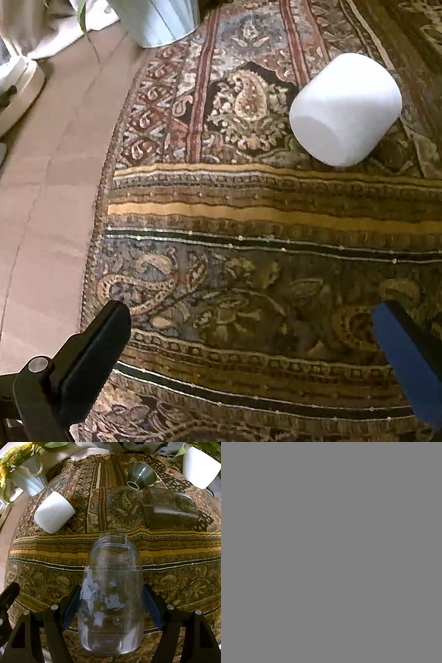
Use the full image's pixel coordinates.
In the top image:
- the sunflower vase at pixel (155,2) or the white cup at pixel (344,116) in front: The white cup.
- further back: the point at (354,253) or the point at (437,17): The point at (437,17).
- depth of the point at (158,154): 25.6 centimetres.
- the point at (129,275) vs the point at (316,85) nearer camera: The point at (316,85).
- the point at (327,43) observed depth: 27.6 centimetres.
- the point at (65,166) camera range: 28.9 centimetres.
